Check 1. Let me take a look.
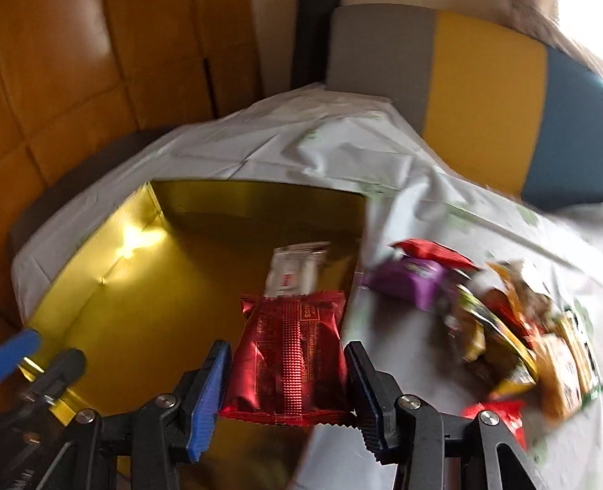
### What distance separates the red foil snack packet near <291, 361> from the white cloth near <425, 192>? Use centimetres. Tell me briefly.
Around 32.0 cm, point to point.

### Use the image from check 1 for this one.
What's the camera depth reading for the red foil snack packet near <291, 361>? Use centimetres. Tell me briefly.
It's roughly 9.6 cm from the lens.

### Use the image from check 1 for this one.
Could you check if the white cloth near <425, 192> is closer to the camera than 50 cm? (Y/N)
Y

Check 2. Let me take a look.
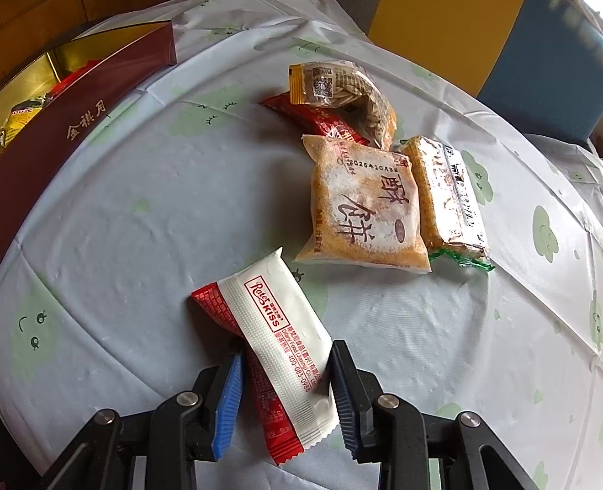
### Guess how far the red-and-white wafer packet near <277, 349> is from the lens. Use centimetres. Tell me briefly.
9.9 cm from the camera.

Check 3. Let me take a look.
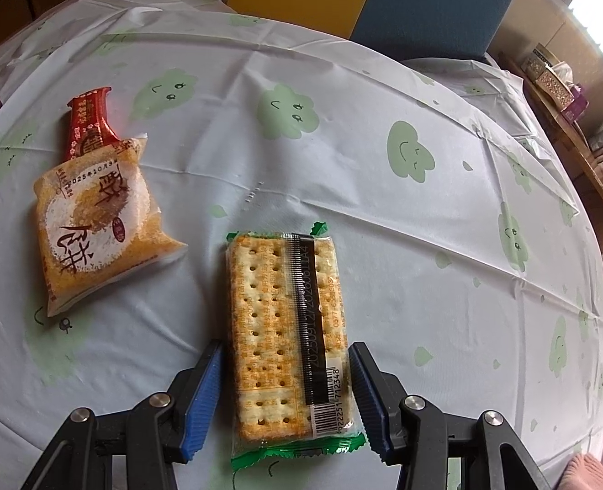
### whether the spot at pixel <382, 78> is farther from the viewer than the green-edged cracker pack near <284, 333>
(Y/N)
Y

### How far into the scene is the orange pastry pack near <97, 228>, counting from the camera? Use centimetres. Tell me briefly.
It's about 9.6 cm away.

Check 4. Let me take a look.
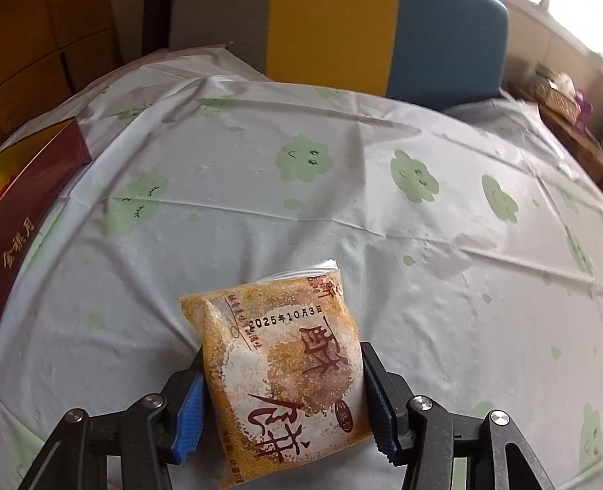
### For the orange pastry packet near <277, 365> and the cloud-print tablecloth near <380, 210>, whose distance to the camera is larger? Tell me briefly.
Farther: the cloud-print tablecloth

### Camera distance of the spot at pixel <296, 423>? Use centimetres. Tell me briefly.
I'd say 8.1 cm.

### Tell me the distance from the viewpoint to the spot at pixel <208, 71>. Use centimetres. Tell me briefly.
Roughly 43.4 cm.

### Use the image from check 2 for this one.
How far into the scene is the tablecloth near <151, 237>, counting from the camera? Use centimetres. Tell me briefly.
Roughly 13.4 cm.

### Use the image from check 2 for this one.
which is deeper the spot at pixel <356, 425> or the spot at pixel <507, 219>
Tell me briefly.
The spot at pixel <507, 219>, it's more distant.

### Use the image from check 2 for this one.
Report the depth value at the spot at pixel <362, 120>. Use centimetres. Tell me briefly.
Looks like 17.7 cm.

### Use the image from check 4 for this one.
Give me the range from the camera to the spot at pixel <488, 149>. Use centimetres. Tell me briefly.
27.7 cm or so.

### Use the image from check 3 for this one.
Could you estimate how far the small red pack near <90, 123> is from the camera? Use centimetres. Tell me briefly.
12.5 cm, roughly.

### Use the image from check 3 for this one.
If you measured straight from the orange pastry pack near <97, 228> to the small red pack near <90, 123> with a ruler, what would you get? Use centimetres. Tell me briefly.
Somewhere around 8.7 cm.

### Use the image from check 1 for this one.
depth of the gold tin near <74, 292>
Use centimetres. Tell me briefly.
Approximately 22.6 cm.

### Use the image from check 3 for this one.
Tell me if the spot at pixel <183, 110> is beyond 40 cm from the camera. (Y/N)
N

